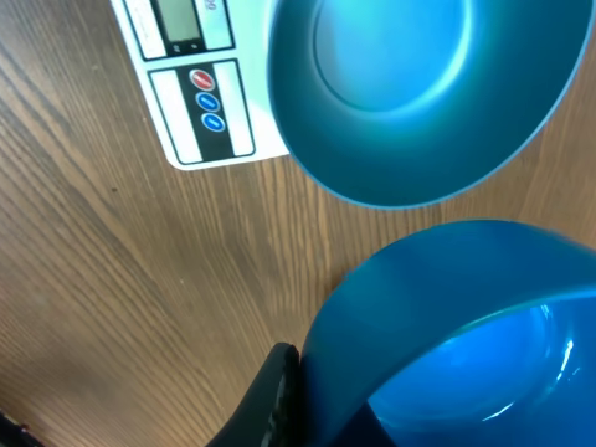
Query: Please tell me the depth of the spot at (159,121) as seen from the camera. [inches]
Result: I'd estimate 10.6 in.
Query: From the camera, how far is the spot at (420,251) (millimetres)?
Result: Maybe 87 mm.
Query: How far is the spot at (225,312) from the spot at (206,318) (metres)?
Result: 0.020 m or so.
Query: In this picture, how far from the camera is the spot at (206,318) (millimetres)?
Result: 412 mm.
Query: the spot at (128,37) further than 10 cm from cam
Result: yes
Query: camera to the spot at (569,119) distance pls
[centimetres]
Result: Roughly 36.3 cm.
